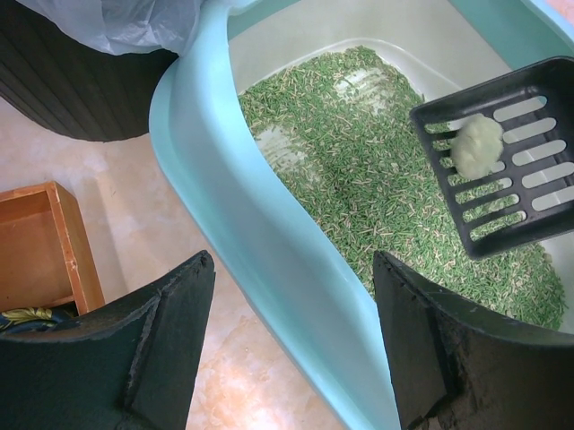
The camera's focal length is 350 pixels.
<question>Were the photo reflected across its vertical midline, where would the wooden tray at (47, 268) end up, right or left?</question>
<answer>right</answer>
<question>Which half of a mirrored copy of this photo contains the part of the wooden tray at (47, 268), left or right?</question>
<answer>right</answer>
